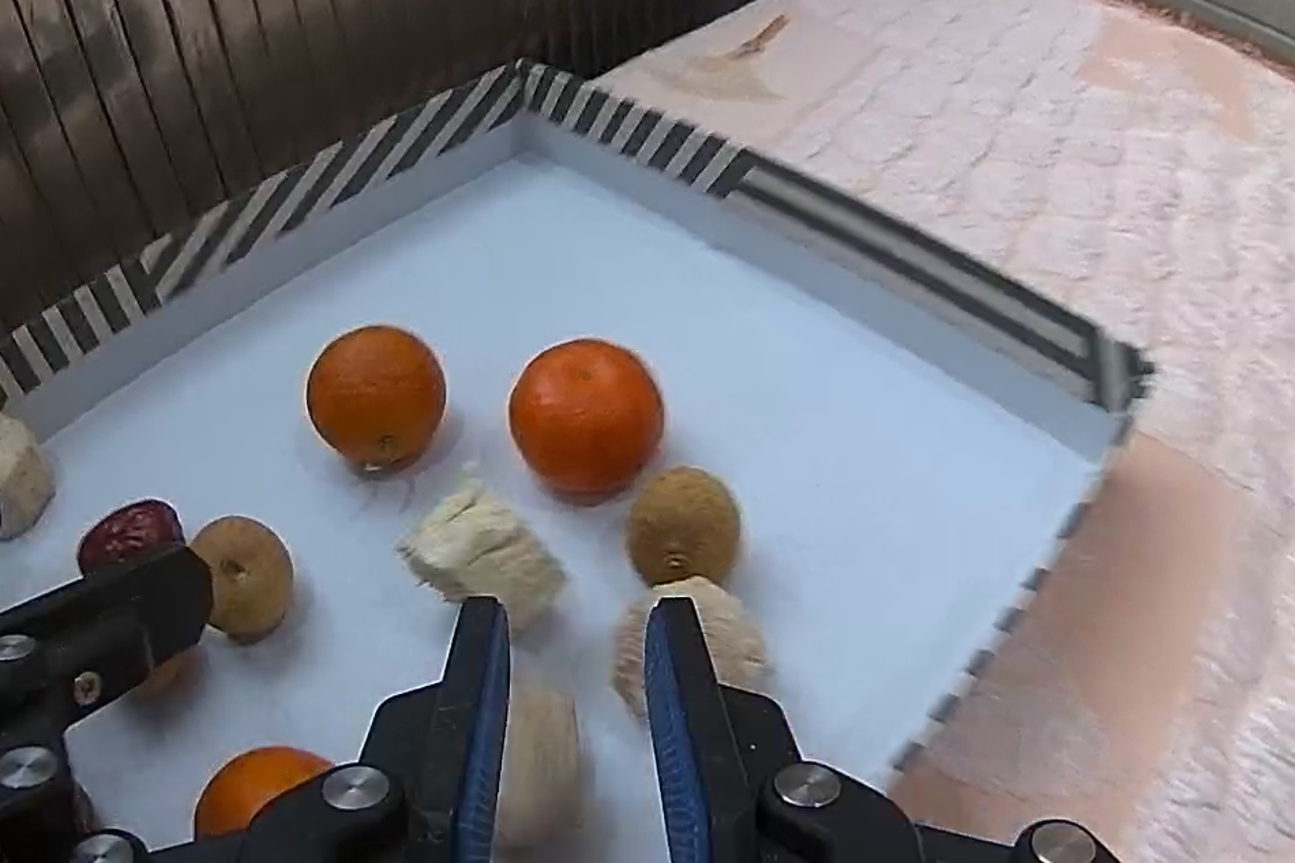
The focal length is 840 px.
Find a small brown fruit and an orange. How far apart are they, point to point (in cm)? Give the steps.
Small brown fruit: pixel (687, 525), depth ≈ 15.8 cm
Orange: pixel (581, 401), depth ≈ 17.3 cm
Gap in the image plane ≈ 3.1 cm
Depth gap = 17.3 − 15.8 = 1.5 cm
Total distance = √(gap in the image plane² + depth gap²) = √(3.1² + 1.5²) = 3.4 cm
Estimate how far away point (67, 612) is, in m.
0.101
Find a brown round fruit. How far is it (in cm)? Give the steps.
Pixel: (376, 396)
Edges: (328, 345), (429, 446)
Span in pixels = √((429 − 328)² + (446 − 345)²) = 143 px
Physical span ≈ 3.3 cm
Distance = focal length × physical span ÷ span in pixels = 840 × 3.3 ÷ 143 = 19.4 cm
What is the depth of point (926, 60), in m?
0.345
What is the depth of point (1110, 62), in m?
0.348
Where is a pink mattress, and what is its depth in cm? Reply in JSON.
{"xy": [1247, 636], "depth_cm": 14.2}
